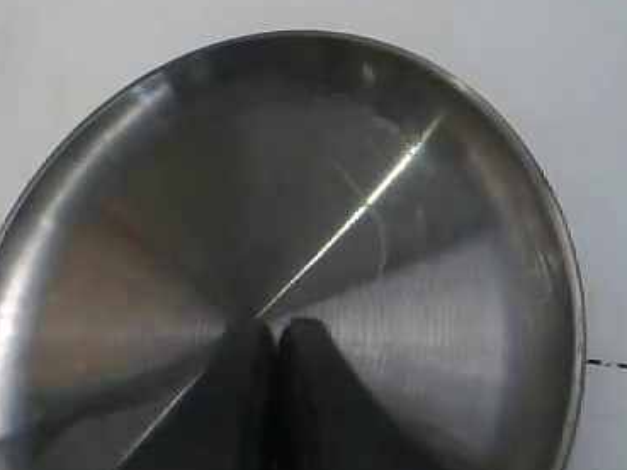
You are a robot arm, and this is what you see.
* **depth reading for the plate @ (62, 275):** 0.37 meters
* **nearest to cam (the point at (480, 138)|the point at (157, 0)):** The point at (480, 138)
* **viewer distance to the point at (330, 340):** 0.11 meters
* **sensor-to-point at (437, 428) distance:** 0.30 meters
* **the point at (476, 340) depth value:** 0.31 meters
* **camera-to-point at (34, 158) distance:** 0.41 meters
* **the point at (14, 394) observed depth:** 0.36 meters
